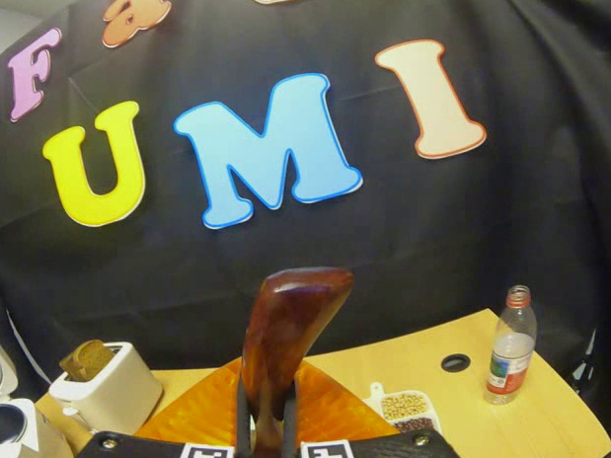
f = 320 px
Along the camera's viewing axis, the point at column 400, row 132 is 24.6in out.
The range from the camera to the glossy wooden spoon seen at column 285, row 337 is 3.5in.
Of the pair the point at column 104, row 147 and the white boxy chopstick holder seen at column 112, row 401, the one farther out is the point at column 104, row 147.
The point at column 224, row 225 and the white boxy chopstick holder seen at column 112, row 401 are 18.6in apart.
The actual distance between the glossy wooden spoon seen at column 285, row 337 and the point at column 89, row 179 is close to 31.1in.
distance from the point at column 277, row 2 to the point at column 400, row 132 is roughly 18.6in
